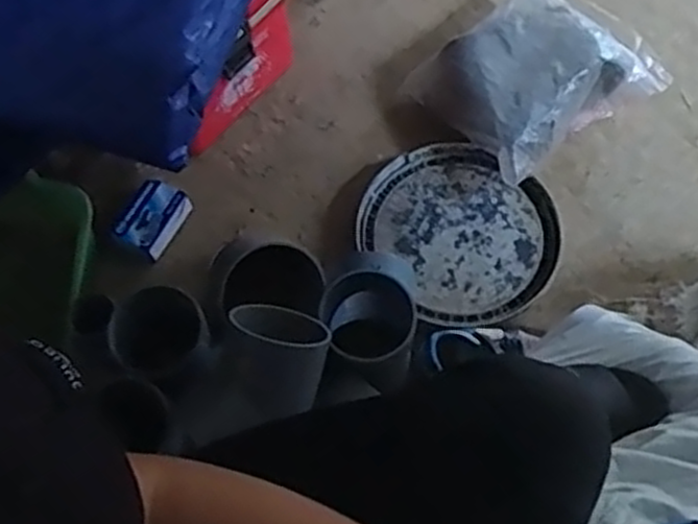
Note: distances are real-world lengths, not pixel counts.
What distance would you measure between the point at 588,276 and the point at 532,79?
31.7cm

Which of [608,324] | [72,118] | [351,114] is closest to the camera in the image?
[72,118]

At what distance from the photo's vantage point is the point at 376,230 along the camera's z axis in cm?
122.3

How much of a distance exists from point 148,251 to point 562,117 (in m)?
0.691

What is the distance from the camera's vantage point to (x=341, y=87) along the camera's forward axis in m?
1.392

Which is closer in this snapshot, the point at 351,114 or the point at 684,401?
the point at 684,401

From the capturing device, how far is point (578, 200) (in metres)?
1.278

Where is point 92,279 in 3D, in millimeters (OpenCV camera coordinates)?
(-420, 28, 1265)

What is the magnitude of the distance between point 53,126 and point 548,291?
0.744 meters

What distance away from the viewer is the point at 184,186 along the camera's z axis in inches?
50.79

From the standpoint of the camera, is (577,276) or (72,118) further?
(577,276)

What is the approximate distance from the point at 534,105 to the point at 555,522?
0.886 metres

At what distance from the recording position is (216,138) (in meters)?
1.343

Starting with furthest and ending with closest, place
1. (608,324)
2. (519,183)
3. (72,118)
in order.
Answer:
1. (519,183)
2. (608,324)
3. (72,118)

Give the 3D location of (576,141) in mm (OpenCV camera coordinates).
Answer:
(377, -200, 1302)

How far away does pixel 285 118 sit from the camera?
137.8cm

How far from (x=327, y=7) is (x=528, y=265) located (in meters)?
0.635

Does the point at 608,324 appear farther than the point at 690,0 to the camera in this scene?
No

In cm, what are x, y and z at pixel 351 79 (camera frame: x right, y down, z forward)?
(0.3, -32.5, 138.9)

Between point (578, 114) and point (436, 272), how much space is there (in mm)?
372

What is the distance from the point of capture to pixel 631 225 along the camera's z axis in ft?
4.098

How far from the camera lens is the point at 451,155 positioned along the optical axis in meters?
1.260

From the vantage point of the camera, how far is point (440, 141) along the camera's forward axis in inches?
50.27
